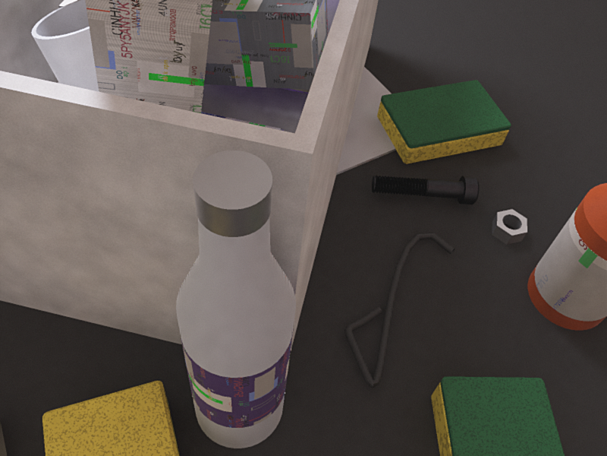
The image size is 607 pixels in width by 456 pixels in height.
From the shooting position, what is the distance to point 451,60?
66.2 centimetres

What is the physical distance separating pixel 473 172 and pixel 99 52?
380mm

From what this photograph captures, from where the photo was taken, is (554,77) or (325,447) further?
(554,77)

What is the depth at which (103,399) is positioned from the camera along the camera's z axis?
1.202 ft

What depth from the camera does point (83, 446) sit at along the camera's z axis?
1.143ft

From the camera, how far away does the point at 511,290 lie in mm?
481

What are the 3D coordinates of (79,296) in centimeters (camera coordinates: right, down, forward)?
(-15.4, 4.7, 40.6)

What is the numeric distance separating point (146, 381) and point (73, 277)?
0.09 meters

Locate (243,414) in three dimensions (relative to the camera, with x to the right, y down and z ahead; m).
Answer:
(-0.035, 0.107, 0.341)

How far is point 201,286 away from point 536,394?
25.3cm

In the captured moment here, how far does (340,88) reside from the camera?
0.34 meters

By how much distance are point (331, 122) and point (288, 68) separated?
7.31 inches

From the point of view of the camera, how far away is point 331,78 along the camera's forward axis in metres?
0.28

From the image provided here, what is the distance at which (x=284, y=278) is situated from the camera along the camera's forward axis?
0.29 metres

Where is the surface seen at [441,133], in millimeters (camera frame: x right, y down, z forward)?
(127, -87, 545)

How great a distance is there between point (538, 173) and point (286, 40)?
0.895ft

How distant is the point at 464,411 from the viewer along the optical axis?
38.3 centimetres

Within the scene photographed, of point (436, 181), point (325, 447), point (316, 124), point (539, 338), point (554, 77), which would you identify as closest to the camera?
point (316, 124)

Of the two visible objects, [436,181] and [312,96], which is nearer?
[312,96]

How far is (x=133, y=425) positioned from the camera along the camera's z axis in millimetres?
358

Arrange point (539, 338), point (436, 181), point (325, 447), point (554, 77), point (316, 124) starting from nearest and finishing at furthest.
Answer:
point (316, 124), point (325, 447), point (539, 338), point (436, 181), point (554, 77)

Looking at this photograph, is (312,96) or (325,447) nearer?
(312,96)

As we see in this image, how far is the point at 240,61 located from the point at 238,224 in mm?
306
